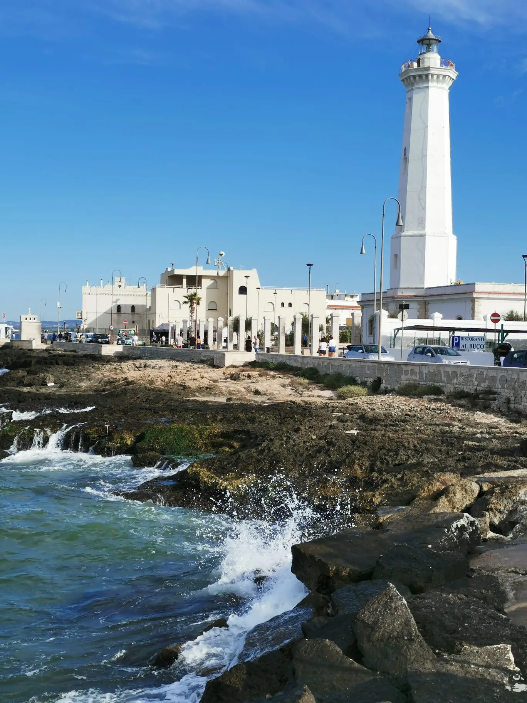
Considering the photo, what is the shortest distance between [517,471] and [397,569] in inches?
190

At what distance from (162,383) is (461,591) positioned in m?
22.0

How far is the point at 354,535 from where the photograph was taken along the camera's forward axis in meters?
7.41

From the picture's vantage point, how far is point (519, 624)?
530 cm

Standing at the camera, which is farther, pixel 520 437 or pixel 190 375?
pixel 190 375

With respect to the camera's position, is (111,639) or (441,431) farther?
(441,431)

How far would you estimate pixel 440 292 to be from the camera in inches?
1826

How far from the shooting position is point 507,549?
23.5ft

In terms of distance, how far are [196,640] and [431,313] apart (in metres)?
42.7

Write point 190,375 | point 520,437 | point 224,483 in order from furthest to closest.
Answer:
point 190,375
point 520,437
point 224,483

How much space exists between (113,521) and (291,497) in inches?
115

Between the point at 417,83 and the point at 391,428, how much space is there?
37.9 meters

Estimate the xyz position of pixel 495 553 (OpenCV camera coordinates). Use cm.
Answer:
(238, 207, 705)

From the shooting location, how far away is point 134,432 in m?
16.7

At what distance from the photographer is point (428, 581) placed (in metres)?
6.19

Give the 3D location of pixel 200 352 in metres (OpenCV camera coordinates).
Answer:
(-3.61, 0.05, 39.16)

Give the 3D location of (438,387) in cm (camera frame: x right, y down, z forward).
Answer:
(520, 108, 2050)

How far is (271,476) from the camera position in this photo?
1207 centimetres

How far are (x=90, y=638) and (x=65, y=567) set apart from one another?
244 centimetres

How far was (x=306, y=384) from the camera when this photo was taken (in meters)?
25.8

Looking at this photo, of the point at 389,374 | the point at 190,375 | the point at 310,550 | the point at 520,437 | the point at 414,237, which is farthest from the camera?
the point at 414,237

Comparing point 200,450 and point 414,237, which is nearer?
point 200,450

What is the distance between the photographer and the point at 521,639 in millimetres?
4988
